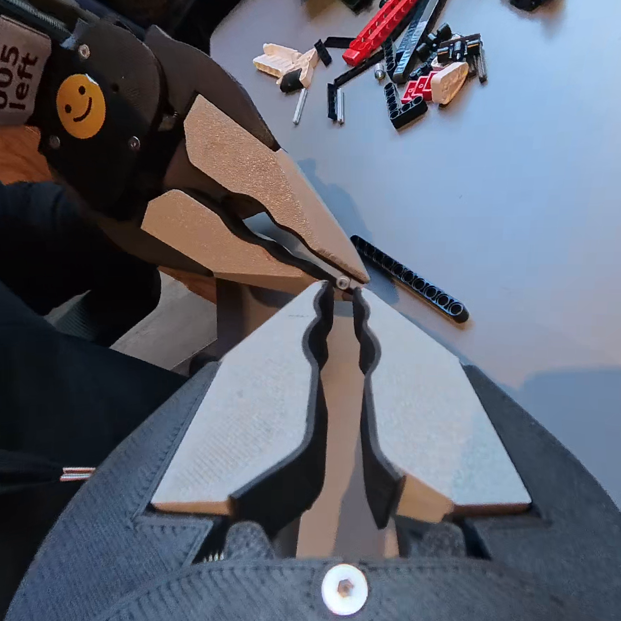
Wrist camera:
Input: What depth does the camera see pixel (601, 335) at?
Options: 81 mm | 130 mm
Output: 130 mm
Input: Which is nearer to the camera, would you say: pixel (271, 166) or pixel (497, 615)?
Options: pixel (497, 615) | pixel (271, 166)
Output: pixel (497, 615)
Input: What depth would a depth sensor at the camera report for pixel (606, 157)?
Options: 91 mm | 156 mm | 269 mm | 53 mm
Output: 156 mm
Input: Report the depth value at pixel (302, 281).
Options: 77 mm | 164 mm
Output: 164 mm
Input: Judge whether pixel (100, 318) lies more than 700 mm away from the camera.
Options: Yes | No
Output: No
